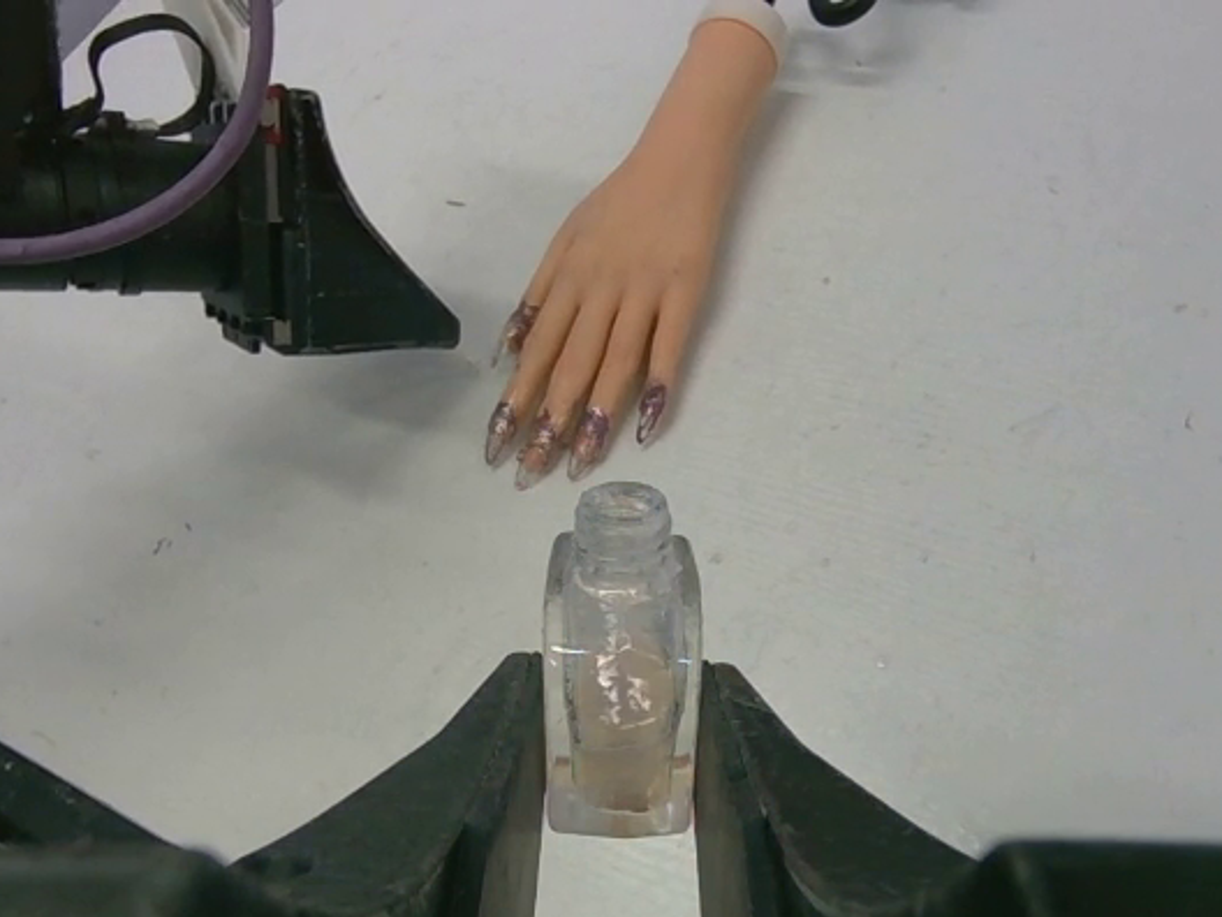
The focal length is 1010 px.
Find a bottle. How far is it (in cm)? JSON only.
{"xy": [621, 600], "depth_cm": 12.5}
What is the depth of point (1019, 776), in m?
0.341
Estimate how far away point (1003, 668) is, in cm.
36.0
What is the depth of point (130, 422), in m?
0.522
